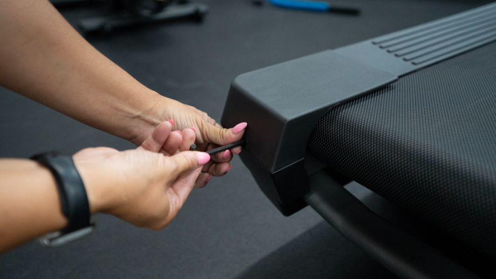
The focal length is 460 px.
Which is farther out, the black watch or the point at (290,73)?
Between the point at (290,73) and the black watch, the one that lies farther from the camera is the point at (290,73).
The point at (370,100) is how far from the camera in millimetres?
The depth of the point at (370,100) is 485 millimeters.
what depth is the point at (61,87) at
Measure in millimetres.
From the viewpoint of this photo, the point at (61,87) is 532 millimeters away.
